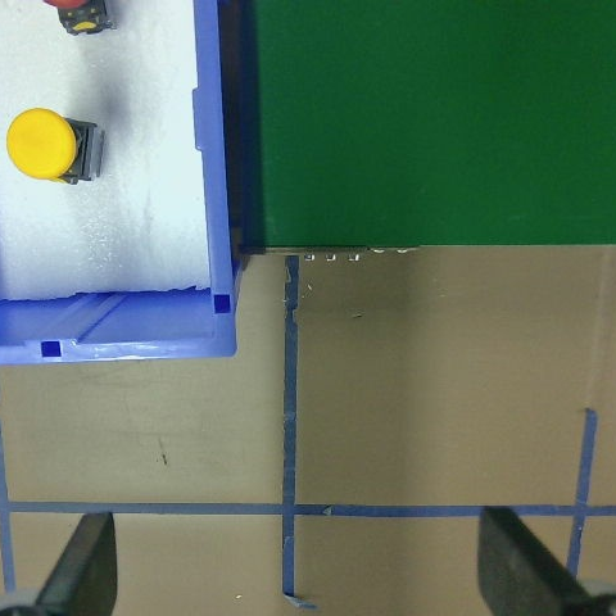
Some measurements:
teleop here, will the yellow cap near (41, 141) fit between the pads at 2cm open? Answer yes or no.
No.
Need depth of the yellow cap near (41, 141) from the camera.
32cm.
